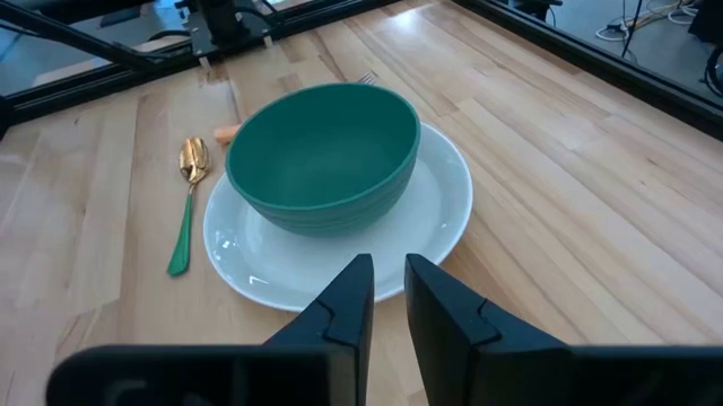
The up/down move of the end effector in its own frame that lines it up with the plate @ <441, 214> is 6 cm down.
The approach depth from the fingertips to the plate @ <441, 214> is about 18 cm.
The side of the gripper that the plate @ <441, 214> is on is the right.
